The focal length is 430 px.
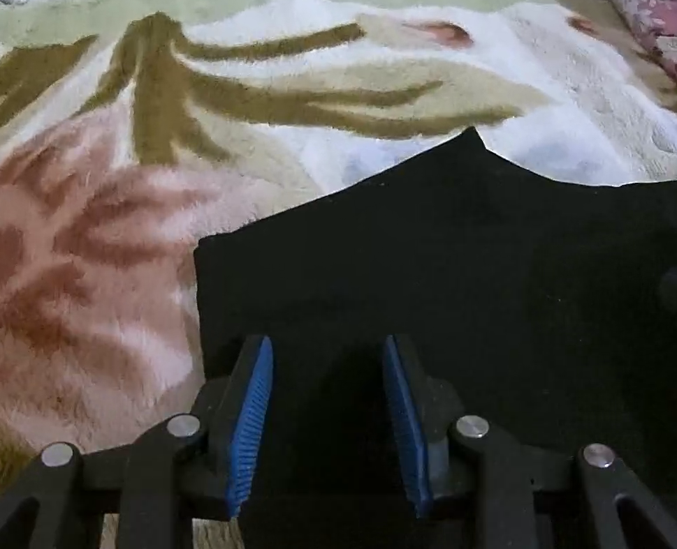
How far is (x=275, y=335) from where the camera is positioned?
0.129 m

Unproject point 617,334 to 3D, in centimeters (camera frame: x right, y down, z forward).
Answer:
(10.8, 2.6, 14.0)

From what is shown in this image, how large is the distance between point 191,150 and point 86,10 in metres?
0.181

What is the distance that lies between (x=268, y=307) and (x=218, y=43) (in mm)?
190

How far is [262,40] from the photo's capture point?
0.230m

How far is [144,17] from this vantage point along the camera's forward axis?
22.7cm

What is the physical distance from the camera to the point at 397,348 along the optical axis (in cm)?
11.2

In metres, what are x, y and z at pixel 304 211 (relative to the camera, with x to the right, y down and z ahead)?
(-0.012, -0.023, 0.153)

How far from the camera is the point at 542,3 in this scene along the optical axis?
308 millimetres

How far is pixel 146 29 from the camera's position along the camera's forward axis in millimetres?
219

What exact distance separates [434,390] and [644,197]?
0.578 ft

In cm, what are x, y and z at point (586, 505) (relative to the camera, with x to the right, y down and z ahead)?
(4.2, 4.1, 5.7)

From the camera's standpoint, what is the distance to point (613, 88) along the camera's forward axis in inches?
9.61

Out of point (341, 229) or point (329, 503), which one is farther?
point (341, 229)

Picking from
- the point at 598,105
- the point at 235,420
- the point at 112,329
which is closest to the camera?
the point at 235,420

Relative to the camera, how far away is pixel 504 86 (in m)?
0.226

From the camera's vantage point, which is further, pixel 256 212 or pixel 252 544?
pixel 256 212

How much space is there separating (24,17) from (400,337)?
33.2 cm

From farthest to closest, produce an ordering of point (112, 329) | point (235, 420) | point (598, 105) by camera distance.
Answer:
point (598, 105), point (112, 329), point (235, 420)

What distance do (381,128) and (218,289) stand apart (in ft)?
0.390

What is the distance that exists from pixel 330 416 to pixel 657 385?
0.123m

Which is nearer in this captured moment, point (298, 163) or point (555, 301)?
point (555, 301)

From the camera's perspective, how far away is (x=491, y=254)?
0.153 m
